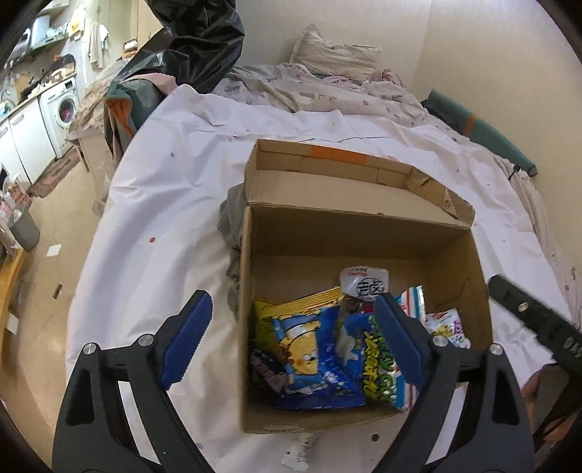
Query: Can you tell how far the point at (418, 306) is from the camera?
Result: about 14.9 cm
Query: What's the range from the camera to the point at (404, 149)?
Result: about 61.8 cm
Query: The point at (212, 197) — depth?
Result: about 37.5 cm
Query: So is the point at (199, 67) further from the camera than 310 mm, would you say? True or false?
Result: true
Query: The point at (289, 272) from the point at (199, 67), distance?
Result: about 63.1 cm
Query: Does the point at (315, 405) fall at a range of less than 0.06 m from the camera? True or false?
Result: false
